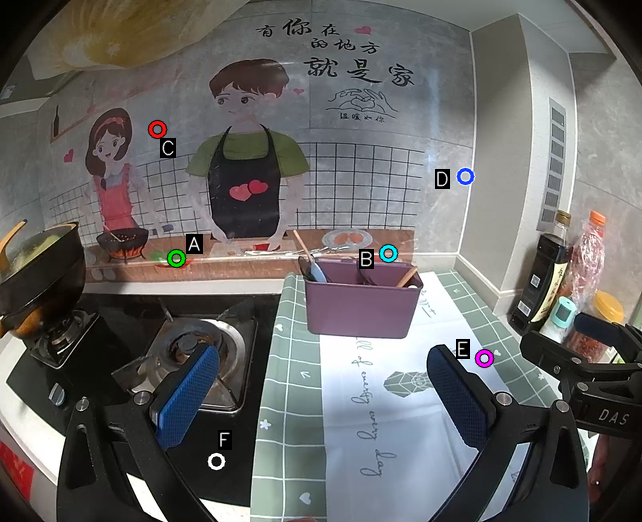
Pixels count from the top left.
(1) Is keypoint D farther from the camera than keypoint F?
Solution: Yes
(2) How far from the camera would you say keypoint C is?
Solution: 40.1 cm
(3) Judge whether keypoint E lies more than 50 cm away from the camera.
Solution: No
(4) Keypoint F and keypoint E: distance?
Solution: 44.3 cm
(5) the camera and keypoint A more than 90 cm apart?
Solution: No
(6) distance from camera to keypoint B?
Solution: 59.0 cm
